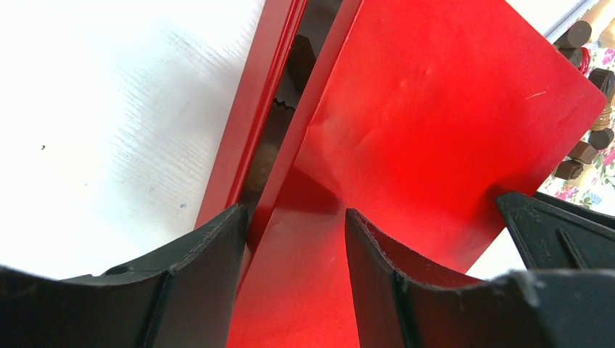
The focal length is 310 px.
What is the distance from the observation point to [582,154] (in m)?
0.361

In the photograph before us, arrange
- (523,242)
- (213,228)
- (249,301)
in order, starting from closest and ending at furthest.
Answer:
(213,228), (249,301), (523,242)

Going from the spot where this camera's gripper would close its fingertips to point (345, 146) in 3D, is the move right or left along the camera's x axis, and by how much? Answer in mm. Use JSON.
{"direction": "right", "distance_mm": 23}

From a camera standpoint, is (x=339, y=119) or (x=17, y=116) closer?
(x=339, y=119)

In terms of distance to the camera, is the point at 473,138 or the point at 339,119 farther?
the point at 473,138

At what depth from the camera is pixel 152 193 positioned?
212mm

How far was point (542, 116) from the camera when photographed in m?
0.182

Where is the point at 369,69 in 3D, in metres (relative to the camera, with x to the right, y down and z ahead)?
(0.027, -0.045, 0.130)

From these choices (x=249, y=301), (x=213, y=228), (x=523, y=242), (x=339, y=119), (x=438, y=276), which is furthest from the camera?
(x=523, y=242)

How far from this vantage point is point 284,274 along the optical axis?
0.165 m

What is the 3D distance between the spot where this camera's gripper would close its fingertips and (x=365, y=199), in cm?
3.9

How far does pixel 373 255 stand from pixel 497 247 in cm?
40.1

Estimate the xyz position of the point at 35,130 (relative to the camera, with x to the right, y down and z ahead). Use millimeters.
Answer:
(-151, -26, 173)

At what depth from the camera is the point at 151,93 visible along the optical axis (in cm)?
18.7

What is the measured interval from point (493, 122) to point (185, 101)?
7.13 inches

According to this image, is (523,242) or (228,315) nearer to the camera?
(228,315)

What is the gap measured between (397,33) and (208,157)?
0.144m

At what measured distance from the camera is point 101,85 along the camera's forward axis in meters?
0.176

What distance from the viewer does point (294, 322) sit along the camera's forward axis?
0.187 m

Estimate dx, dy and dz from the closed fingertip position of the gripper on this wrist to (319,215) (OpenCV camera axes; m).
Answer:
(0.012, 0.002, 0.005)

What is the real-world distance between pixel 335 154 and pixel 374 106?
0.027 m

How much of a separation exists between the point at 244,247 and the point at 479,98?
0.458 feet

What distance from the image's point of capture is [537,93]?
17.1cm

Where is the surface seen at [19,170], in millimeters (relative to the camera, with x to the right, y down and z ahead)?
(-164, -5, 177)

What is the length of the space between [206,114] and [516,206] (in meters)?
0.202

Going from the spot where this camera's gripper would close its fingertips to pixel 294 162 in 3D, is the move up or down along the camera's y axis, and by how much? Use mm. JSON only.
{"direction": "up", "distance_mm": 24}

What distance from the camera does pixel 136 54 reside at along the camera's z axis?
17.6 cm
